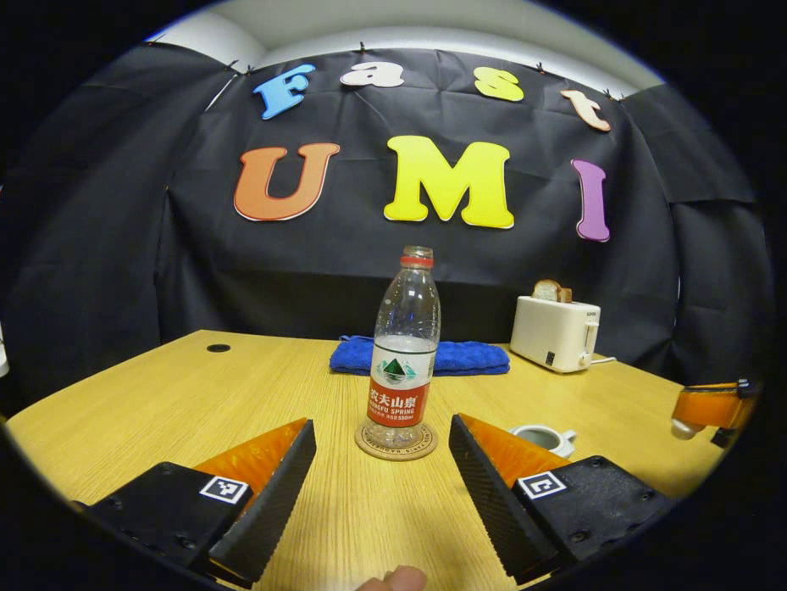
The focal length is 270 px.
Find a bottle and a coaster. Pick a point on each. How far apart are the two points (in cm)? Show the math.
Bottle: at (403, 356), depth ~ 21.9 cm
Coaster: at (396, 444), depth ~ 22.7 cm
Offset across the image ~ 10.1 cm
Depth offset = 22.7 - 21.9 = 0.8 cm
Total distance = sqrt(offset across the image**2 + depth offset**2) = sqrt(10.1**2 + 0.8**2) = 10.1 cm
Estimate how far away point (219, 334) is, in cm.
57.4
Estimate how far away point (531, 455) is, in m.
0.091
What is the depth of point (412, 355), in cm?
21.9
